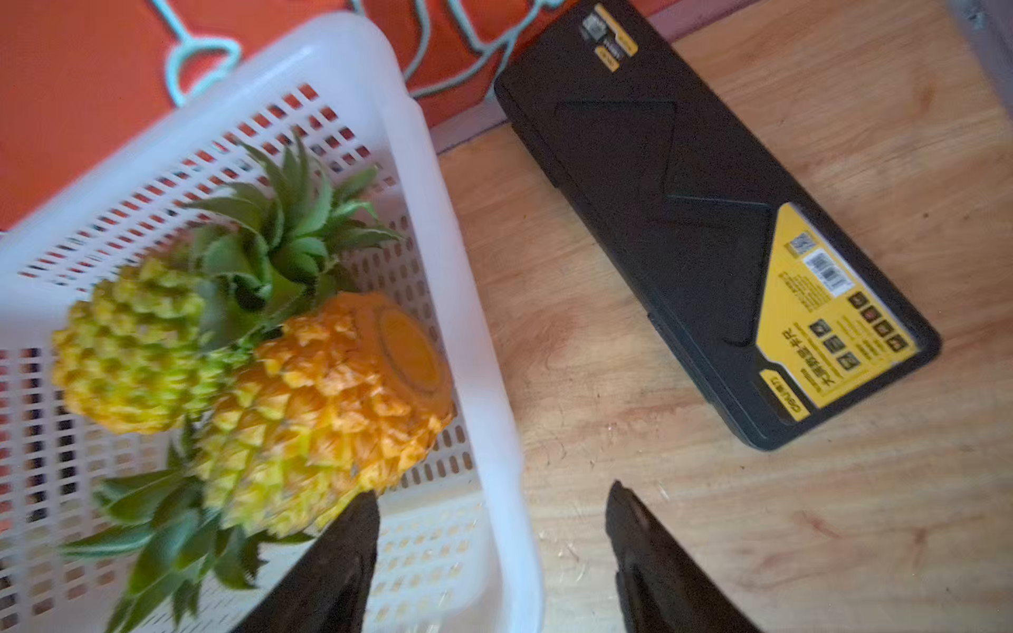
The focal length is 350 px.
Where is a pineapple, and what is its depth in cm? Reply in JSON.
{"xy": [328, 416], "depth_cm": 15.3}
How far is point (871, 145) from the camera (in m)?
0.187
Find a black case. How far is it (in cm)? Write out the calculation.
Position in the image: (670, 179)
Edge pixels: (527, 49), (854, 402)
Apparent size = sqrt((854 - 527)^2 + (402 - 49)^2) = 481 px
Actual size: about 24.4 cm
Depth = focal length * actual size / apparent size = 350 * 24.4 / 481 = 17.8 cm
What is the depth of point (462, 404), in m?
0.130
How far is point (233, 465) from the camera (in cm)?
15.8
